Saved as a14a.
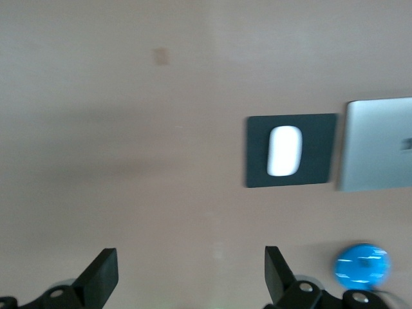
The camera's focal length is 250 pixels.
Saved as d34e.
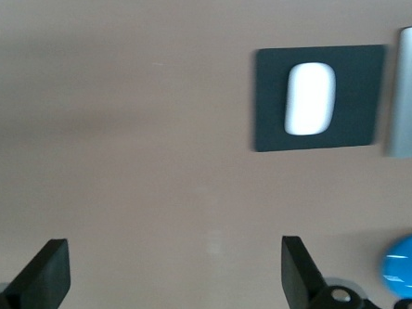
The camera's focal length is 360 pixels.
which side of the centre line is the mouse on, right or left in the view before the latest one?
right
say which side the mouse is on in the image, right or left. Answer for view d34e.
right
